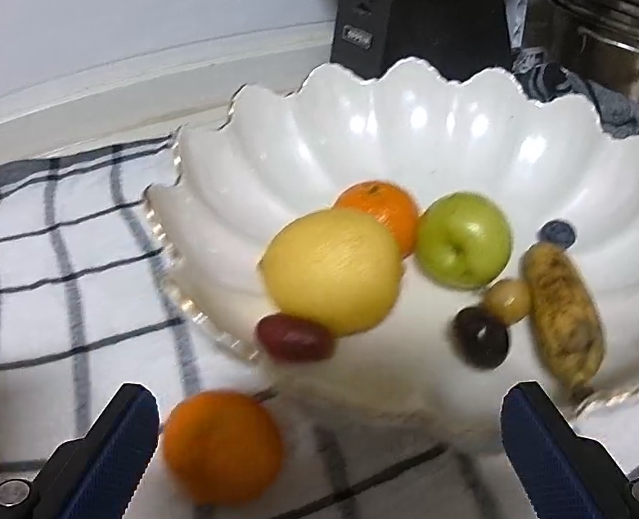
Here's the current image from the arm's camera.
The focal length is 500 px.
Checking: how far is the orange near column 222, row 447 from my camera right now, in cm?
16.7 centimeters or so.
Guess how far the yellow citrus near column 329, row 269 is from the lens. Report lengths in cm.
Looks like 20.7 centimeters.
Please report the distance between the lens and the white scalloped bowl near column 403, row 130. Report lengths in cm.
About 34.0 centimeters from the camera.
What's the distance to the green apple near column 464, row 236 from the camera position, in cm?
Looks like 23.2 centimeters.
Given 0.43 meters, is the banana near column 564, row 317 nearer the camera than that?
Yep
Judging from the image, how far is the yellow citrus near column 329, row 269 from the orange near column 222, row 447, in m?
About 0.083 meters, straight-line.
